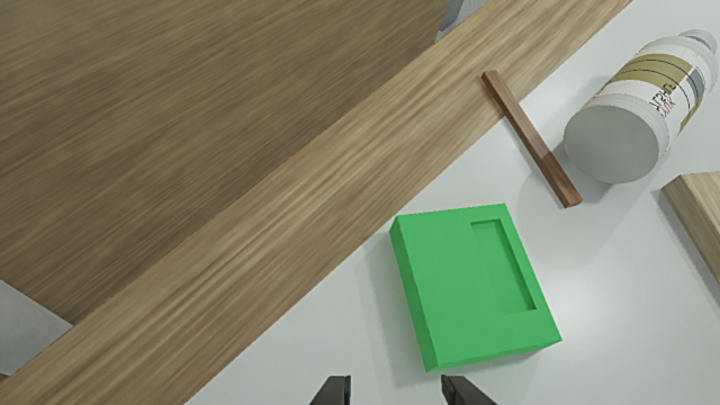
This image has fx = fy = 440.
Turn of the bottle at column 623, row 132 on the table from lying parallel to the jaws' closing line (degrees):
45
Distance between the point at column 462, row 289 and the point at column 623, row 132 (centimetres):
14.0
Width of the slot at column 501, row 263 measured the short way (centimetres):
1.8
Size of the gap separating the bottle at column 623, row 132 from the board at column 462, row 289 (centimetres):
7.8
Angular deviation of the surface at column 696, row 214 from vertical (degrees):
1
